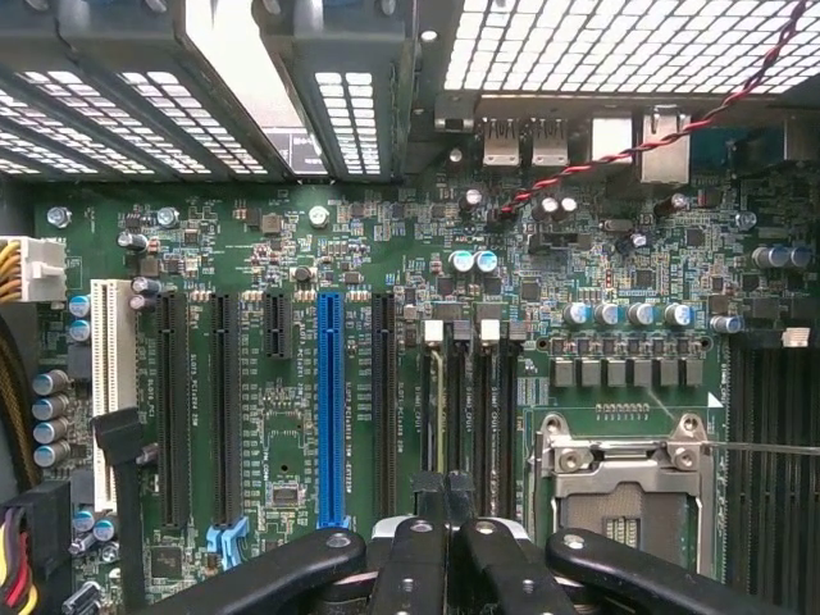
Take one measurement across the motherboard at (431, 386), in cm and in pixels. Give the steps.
Real size ≈ 26.8 cm
Endpoints: (65, 399), (730, 376)
Apparent size = √((730 - 65)² + (399 - 376)²) = 665 px
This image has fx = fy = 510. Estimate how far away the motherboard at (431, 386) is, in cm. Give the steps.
Distance from the camera = focal length · real size / apparent size = 510 · 26.8 / 665 = 20.6 cm
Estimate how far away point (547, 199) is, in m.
0.189
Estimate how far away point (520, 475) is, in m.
0.203
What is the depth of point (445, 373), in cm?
19.8
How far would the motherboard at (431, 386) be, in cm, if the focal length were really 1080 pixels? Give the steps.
Distance from the camera = focal length · real size / apparent size = 1080 · 26.8 / 665 = 43.5 cm
